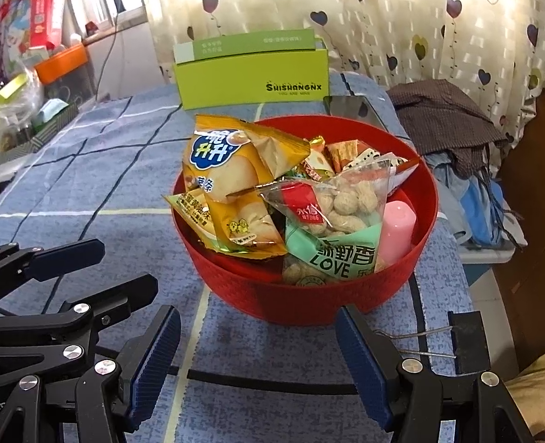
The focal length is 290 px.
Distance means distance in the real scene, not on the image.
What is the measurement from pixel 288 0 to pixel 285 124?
1.867ft

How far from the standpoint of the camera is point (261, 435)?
13.3 cm

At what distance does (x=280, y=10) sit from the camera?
0.616 meters

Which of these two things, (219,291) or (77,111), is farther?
(77,111)

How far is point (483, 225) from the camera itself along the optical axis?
20.21 inches

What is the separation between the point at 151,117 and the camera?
1.560 ft

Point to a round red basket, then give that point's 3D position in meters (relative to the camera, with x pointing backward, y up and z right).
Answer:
(304,299), at (-0.156, -0.044, 0.018)

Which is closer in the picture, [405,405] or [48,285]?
[405,405]

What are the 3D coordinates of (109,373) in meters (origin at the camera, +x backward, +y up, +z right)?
(-0.063, -0.043, -0.046)

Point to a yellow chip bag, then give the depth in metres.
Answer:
[229,178], 0.149 metres

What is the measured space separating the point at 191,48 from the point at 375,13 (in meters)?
0.512

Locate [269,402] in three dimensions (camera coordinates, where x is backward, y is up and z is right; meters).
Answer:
(-0.148, -0.109, 0.000)

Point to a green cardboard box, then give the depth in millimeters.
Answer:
(253,76), 435 millimeters

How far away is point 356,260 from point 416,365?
81 millimetres

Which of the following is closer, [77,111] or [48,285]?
[48,285]

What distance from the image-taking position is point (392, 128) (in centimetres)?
36.5

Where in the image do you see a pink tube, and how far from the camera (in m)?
(395, 227), 0.173 m

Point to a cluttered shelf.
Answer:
(10, 112)

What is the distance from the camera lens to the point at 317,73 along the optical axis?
42.1 centimetres

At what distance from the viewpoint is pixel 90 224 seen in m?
0.283

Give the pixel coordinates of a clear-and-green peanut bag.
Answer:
(332,224)

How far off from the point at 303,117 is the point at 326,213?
160 millimetres

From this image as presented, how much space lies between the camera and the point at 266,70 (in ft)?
1.395
